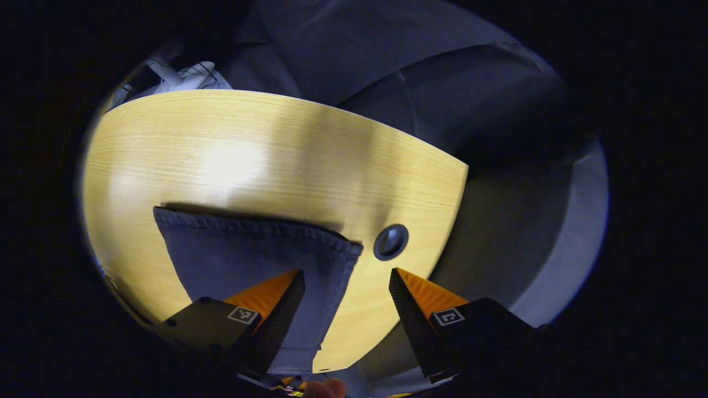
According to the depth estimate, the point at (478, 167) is 24.1 cm from the camera.
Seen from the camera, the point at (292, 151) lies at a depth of 13.5 cm.
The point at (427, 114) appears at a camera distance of 33.0 cm.
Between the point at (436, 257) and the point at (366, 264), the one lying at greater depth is the point at (436, 257).
